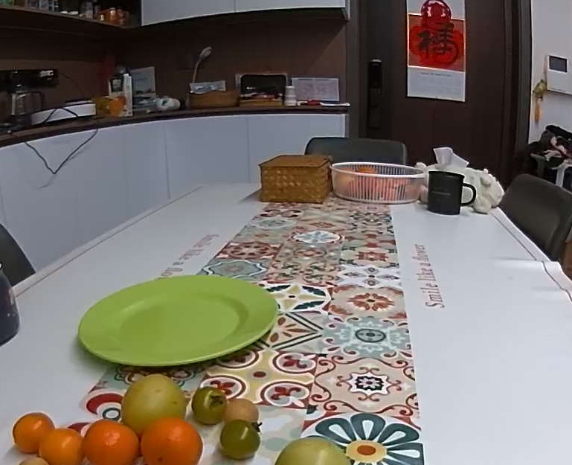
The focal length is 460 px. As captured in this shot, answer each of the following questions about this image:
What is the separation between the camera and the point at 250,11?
2.054 metres

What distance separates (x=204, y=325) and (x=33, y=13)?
1.714 meters

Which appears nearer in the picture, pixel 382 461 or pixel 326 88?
pixel 382 461

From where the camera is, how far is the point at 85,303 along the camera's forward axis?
569 millimetres

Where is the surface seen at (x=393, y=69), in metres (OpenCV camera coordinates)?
(0.597, -0.947, 2.454)

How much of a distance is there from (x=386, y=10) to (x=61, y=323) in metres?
2.476

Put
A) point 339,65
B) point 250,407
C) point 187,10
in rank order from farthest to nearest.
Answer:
point 339,65, point 187,10, point 250,407

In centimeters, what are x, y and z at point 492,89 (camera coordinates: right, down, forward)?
(115.7, -87.0, 236.3)

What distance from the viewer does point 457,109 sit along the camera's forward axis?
2.439 metres

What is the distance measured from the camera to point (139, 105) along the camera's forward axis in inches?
91.82

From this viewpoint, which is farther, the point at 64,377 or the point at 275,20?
the point at 275,20

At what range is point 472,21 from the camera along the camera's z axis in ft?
7.511

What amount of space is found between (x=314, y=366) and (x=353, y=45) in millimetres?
2196

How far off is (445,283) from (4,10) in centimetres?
173.7

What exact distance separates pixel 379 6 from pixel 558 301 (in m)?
2.294

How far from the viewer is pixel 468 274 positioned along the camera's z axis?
661 millimetres

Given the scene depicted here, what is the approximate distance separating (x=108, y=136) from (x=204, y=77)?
897 mm

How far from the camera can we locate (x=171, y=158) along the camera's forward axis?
2298 millimetres

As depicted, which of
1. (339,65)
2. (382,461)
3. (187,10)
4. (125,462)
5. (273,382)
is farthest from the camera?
(339,65)

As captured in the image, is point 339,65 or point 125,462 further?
point 339,65

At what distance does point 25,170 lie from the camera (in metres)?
1.275

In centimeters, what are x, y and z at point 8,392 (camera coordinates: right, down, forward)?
(-27.1, 14.1, 36.6)

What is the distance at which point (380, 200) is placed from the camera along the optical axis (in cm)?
114.1
